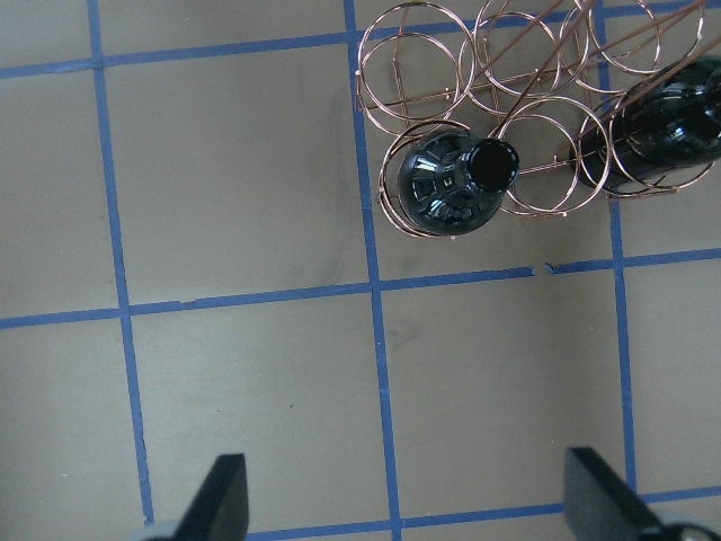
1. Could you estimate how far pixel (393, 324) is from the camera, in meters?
about 0.511 m
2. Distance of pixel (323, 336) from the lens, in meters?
about 0.511 m
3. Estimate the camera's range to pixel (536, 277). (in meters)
about 0.509 m
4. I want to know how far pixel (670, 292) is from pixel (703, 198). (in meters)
about 0.096 m
